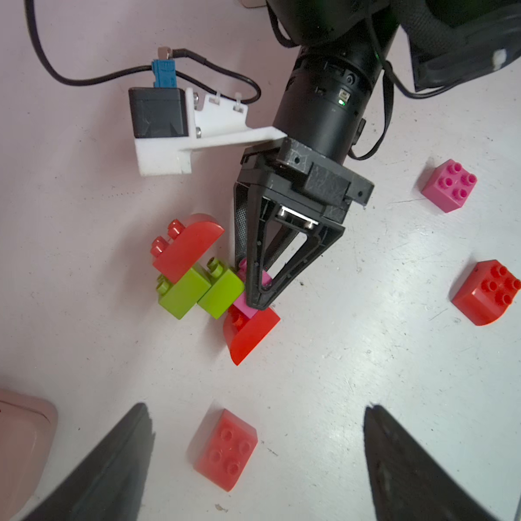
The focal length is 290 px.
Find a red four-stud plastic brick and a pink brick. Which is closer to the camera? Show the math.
Red four-stud plastic brick: pixel (234, 440), depth ≈ 22.3 cm
Pink brick: pixel (451, 183), depth ≈ 26.2 cm
Comparison: 22.3 < 26.2
Closer: red four-stud plastic brick
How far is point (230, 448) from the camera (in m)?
0.223
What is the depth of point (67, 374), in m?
0.237
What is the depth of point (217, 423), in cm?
23.0
